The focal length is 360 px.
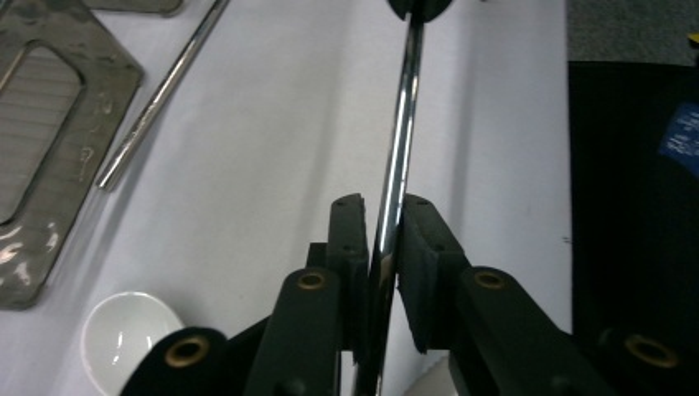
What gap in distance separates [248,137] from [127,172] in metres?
0.070

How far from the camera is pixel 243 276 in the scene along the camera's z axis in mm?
170

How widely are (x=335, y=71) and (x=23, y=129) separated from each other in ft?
0.494

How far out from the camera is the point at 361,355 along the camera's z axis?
79 millimetres

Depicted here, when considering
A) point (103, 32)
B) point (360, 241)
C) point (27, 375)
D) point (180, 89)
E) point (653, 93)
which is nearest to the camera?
point (360, 241)

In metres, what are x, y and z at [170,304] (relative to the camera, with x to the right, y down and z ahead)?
(-0.085, 0.051, 0.170)

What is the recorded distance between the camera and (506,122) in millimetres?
182

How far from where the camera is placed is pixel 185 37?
0.754ft

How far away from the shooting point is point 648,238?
0.188m

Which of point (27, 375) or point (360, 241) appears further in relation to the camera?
point (27, 375)

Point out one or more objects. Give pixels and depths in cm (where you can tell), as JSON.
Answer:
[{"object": "loose shiny metal rod", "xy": [159, 91], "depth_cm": 21.6}, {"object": "slotted window", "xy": [51, 157]}, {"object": "small white round bowl", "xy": [124, 339], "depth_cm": 16.7}]

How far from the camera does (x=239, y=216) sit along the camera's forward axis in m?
0.181

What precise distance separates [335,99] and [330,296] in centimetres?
15.3

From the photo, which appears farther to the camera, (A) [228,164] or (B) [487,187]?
(A) [228,164]

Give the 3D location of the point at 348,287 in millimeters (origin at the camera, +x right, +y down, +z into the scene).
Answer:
(0, 18, 74)

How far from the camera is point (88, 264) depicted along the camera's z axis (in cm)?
18.2

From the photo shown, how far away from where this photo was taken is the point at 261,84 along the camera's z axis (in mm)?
209

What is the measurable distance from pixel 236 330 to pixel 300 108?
119 millimetres
